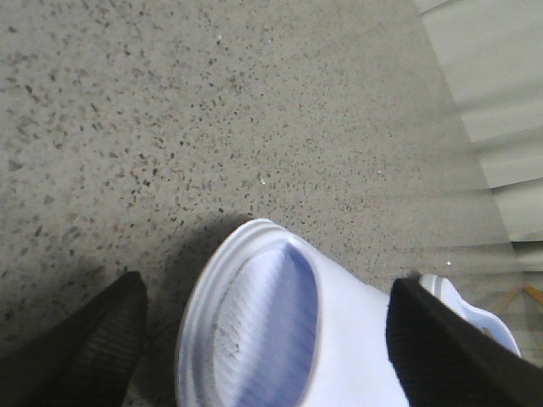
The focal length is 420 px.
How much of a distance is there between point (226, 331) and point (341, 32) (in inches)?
10.64

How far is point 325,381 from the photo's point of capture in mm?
157

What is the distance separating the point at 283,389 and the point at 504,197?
812mm

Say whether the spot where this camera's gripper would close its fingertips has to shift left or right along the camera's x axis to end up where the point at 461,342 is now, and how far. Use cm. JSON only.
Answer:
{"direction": "right", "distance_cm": 3.7}

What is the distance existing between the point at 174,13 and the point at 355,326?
16.2 cm

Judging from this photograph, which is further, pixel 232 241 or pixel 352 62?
pixel 352 62

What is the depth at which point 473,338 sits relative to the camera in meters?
0.085

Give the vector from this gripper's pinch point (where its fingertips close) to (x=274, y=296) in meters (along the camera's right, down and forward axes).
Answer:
(0.001, 0.015, 0.068)

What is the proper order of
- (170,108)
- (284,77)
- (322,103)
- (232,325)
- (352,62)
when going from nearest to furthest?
1. (232,325)
2. (170,108)
3. (284,77)
4. (322,103)
5. (352,62)

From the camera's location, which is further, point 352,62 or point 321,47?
point 352,62

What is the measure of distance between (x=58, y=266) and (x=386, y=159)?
305mm

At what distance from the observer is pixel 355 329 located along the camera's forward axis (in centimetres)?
18.2

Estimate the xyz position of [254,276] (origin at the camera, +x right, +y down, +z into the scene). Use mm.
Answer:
(-8, 38, 175)

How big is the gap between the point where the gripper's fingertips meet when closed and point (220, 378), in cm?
4.4

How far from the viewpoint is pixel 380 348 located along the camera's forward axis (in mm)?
195

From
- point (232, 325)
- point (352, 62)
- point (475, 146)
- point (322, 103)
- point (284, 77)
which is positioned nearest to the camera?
point (232, 325)

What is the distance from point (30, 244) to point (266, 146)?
0.437 ft

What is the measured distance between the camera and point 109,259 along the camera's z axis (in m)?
0.146

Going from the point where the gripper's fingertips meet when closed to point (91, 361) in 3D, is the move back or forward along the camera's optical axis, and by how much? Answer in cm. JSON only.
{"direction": "back", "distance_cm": 3.6}

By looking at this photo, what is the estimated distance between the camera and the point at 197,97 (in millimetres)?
195

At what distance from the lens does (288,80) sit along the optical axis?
264 millimetres

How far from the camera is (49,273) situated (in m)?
0.129

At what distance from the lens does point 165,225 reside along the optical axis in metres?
0.167

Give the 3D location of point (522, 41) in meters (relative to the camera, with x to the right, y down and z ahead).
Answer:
(0.342, -0.199, 0.577)

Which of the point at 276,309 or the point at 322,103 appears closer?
the point at 276,309

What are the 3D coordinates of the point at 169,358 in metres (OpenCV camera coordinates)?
(-0.039, 0.064, 0.158)

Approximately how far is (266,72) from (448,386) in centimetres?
19.7
